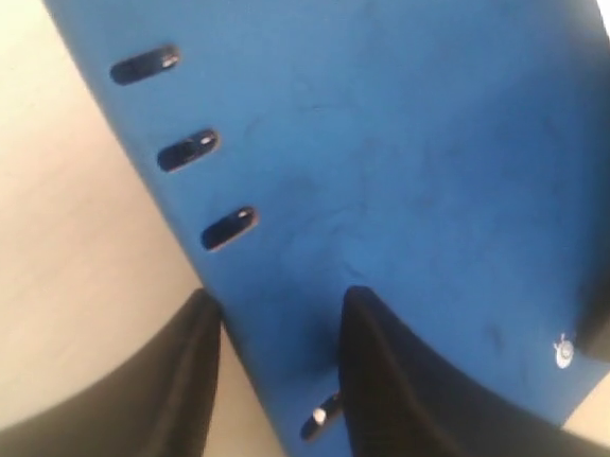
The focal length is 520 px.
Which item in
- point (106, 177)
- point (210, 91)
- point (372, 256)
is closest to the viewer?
point (210, 91)

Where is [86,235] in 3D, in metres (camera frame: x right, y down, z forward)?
(-0.073, 0.002, 0.173)

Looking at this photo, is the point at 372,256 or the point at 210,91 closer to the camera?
the point at 210,91

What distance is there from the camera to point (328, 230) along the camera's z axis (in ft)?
0.457

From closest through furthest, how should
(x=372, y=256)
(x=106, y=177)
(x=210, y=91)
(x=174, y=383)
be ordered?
(x=174, y=383)
(x=210, y=91)
(x=372, y=256)
(x=106, y=177)

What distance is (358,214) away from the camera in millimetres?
145

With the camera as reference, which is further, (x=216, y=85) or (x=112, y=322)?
(x=112, y=322)

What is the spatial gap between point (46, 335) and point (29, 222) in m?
0.038

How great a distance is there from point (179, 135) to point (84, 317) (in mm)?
79

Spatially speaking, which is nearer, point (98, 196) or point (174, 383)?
point (174, 383)

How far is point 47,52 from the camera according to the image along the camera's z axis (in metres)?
0.195

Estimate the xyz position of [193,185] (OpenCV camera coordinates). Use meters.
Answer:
(-0.025, -0.010, 0.118)

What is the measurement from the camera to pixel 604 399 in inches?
8.51

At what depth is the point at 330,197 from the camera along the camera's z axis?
13.9cm

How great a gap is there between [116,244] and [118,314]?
0.024 meters

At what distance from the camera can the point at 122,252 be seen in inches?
6.91

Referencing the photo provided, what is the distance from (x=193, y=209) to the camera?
0.389ft

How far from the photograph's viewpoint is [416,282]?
0.516 feet

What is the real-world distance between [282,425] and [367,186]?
67mm

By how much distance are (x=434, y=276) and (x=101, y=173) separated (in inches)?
4.67

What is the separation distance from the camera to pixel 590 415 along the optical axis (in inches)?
8.33

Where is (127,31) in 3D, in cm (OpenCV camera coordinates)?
(-3.7, -4.2, 10.9)

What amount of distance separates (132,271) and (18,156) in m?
0.055
